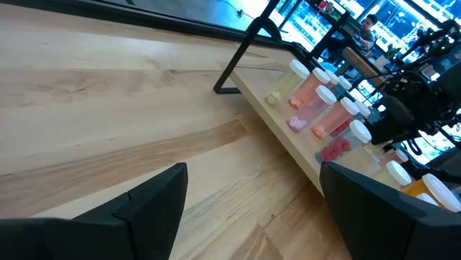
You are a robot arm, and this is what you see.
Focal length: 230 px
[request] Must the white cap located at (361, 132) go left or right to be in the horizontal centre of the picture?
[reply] Left
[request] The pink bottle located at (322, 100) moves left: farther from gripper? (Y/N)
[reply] N
